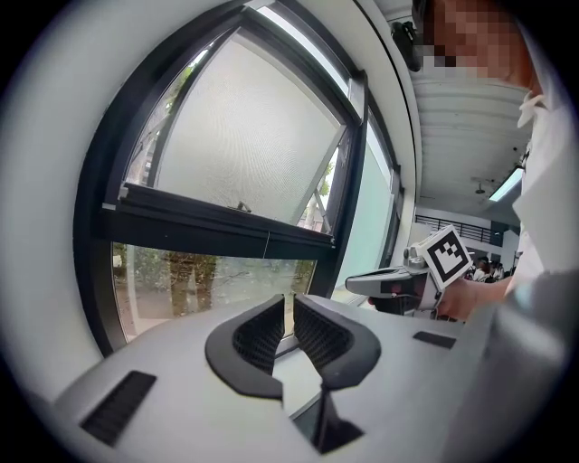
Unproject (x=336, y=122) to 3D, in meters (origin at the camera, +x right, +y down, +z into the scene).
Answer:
(0.305, -0.690, 0.715)

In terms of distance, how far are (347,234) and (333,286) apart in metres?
0.302

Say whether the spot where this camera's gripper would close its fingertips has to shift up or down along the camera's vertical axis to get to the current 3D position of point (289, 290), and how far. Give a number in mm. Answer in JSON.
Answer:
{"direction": "down", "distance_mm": 336}

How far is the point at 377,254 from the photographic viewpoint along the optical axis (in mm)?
1879

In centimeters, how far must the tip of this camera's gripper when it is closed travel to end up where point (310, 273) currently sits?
73.0

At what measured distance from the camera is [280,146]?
24.87 inches

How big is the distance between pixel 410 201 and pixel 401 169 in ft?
3.100

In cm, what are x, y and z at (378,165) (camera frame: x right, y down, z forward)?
(98.6, -70.4, 125.6)

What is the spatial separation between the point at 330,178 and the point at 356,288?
0.756 metres

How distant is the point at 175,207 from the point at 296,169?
65.7 cm

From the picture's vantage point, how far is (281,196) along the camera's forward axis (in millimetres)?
783

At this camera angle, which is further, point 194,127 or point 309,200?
point 309,200

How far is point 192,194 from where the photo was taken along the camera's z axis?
520mm

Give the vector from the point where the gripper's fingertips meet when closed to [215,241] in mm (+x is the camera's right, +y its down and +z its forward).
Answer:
(-193, -23, 214)

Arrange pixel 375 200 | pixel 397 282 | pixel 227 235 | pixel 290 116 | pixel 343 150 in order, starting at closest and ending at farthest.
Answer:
1. pixel 397 282
2. pixel 227 235
3. pixel 290 116
4. pixel 343 150
5. pixel 375 200

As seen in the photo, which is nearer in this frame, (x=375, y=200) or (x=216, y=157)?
(x=216, y=157)

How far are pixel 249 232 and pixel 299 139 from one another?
24.03 inches

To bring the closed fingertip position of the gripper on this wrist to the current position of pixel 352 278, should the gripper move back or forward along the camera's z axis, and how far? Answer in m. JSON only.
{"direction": "forward", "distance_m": 0.091}

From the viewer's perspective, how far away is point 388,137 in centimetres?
135.7

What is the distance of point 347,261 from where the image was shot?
1110mm

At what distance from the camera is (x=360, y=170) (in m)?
0.698

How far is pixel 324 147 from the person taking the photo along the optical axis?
2.559ft

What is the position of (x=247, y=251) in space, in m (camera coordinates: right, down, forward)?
(-0.121, 0.064, 0.392)

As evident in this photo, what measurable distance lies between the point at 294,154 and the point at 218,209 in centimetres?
57.1

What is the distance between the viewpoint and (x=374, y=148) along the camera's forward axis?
1.234 meters

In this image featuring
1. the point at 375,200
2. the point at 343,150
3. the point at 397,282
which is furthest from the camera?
the point at 375,200

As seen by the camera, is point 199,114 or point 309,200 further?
point 309,200
